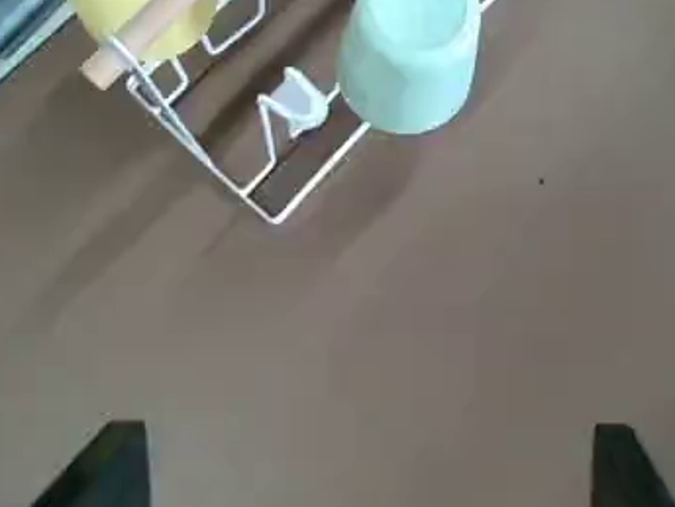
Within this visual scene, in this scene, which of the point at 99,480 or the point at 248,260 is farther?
the point at 248,260

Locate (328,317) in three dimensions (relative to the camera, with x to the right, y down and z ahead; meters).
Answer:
(-0.004, 0.039, 0.482)

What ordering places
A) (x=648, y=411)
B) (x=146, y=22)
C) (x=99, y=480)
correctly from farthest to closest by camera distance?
(x=648, y=411)
(x=146, y=22)
(x=99, y=480)

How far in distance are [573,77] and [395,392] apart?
23.7 centimetres

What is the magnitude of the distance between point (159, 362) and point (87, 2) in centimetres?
22.1

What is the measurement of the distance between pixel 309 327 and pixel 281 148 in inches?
4.51

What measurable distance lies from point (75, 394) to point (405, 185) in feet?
0.776

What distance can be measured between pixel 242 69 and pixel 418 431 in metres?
0.256

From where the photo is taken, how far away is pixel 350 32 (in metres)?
0.352

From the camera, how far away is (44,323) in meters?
0.487

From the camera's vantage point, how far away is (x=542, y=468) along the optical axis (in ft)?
1.539

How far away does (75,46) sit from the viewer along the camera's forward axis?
0.503 m

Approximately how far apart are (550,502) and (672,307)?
5.68 inches

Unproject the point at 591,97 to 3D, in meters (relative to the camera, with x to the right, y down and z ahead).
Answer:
(0.170, -0.105, 0.491)

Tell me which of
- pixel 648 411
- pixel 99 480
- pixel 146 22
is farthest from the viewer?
pixel 648 411

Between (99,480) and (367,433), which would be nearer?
(99,480)

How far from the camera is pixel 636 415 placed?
470 millimetres

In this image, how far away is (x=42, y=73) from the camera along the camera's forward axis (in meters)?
0.502

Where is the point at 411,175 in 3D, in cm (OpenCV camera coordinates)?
(4.8, -5.0, 48.9)

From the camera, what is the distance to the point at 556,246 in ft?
1.581

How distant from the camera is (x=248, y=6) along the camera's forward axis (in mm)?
502

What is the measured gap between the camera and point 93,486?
0.131 m
